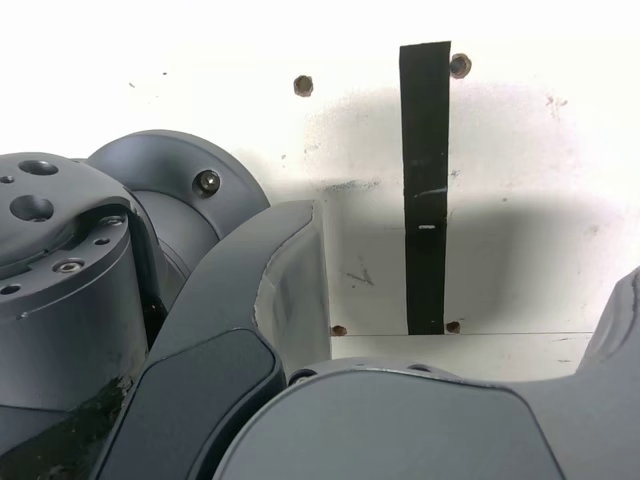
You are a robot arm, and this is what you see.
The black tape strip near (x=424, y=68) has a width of 2 cm.
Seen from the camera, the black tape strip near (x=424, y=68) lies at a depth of 16 cm.
